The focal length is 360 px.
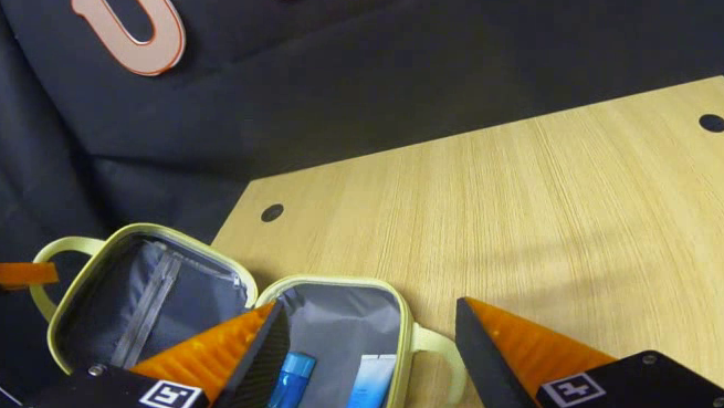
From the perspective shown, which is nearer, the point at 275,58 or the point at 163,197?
the point at 275,58

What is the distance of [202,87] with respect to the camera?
0.60 m

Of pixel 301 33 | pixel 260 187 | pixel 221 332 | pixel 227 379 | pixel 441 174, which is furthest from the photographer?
pixel 260 187

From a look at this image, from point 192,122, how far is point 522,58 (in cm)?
65.2

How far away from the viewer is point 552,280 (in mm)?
368

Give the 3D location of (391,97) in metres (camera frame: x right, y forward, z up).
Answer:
(0.051, 0.575, 0.202)

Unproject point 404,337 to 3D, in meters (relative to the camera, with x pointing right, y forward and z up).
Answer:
(0.041, 0.330, -0.152)

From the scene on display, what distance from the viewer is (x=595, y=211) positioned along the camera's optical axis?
0.40m

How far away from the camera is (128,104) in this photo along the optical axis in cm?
65.6

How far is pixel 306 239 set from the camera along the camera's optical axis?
2.032ft

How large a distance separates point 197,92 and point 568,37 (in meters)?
0.67

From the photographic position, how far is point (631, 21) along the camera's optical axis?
36.0 centimetres

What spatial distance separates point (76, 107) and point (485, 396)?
1040 millimetres

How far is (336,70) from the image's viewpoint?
54.1 centimetres

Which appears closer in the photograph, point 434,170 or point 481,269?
point 481,269

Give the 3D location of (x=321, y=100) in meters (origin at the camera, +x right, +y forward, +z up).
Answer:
(-0.072, 0.598, 0.205)

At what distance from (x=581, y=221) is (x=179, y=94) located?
74.2cm

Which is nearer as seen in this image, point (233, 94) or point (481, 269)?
point (481, 269)

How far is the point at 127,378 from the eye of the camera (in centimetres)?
7.4

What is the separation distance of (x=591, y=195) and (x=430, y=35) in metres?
0.35

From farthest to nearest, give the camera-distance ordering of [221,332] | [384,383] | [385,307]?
[385,307] > [384,383] > [221,332]

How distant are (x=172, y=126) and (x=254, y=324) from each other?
72.2 cm

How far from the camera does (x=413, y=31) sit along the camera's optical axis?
1.514ft
